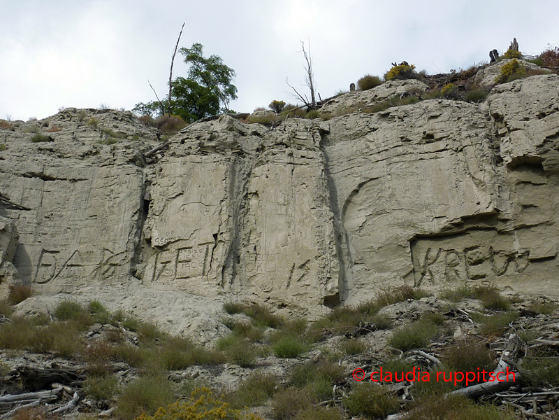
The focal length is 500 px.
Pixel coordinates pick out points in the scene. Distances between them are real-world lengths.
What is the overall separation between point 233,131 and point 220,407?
34.0ft

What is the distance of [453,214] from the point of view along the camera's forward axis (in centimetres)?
1266

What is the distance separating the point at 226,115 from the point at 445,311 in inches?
352

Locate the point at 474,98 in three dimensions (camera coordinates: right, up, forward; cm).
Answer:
(605, 345, 1562)

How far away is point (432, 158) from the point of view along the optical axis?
44.7 feet

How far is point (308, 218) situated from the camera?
515 inches

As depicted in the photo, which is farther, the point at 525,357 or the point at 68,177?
the point at 68,177

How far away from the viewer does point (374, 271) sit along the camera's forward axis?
12938mm

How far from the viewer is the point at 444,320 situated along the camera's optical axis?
31.3 feet

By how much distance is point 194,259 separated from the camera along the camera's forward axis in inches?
508

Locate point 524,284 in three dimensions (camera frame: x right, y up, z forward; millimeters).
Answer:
(5703, -1733, 11742)

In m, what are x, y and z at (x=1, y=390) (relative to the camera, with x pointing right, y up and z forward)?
(-3.77, -2.45, 6.84)

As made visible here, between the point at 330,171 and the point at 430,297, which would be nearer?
the point at 430,297

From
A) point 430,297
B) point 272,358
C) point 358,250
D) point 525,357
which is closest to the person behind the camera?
point 525,357

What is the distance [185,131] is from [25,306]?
275 inches

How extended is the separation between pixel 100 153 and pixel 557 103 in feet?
41.3

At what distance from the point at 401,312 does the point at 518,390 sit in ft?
14.4

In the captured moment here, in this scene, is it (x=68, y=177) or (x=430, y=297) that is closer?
(x=430, y=297)

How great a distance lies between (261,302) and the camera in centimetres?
1225

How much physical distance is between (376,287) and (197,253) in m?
4.62

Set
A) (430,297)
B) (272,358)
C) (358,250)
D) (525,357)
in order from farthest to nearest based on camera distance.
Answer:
(358,250) → (430,297) → (272,358) → (525,357)

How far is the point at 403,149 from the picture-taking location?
1404cm

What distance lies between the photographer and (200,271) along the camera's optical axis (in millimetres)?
12719
